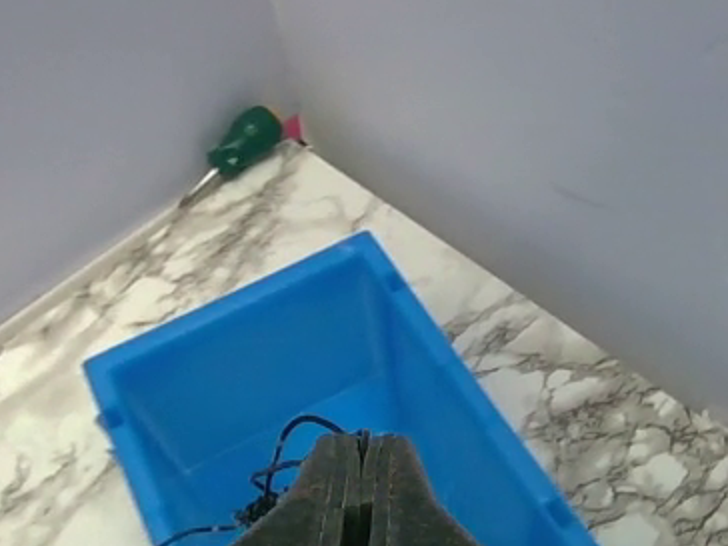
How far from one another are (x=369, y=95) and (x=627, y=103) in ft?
0.693

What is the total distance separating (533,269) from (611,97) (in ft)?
0.510

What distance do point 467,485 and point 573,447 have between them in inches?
3.29

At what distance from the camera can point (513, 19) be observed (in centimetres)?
40.9

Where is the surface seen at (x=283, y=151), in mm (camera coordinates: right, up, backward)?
(-61, 91, -610)

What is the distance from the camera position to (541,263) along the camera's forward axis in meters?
0.511

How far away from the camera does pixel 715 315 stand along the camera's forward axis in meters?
0.417

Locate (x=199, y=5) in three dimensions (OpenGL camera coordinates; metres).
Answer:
(-0.106, 0.172, -0.532)

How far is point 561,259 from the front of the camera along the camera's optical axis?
1.618 ft

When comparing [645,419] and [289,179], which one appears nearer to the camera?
[645,419]

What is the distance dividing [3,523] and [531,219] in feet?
1.178

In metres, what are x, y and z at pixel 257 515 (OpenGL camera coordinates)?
(-0.058, -0.131, -0.418)

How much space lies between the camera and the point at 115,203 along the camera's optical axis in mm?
561

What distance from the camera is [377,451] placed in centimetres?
13.0

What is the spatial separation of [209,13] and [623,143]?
11.50 inches

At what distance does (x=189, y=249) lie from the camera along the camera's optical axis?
0.557m

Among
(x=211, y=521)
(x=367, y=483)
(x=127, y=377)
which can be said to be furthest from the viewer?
(x=211, y=521)

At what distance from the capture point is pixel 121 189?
0.559m

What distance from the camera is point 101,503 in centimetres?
44.1

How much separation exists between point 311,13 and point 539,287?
23.8 cm

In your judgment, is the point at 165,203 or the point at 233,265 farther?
the point at 165,203

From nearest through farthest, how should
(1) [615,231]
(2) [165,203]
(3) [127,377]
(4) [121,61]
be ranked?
(3) [127,377] < (1) [615,231] < (4) [121,61] < (2) [165,203]

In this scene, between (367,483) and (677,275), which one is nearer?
(367,483)
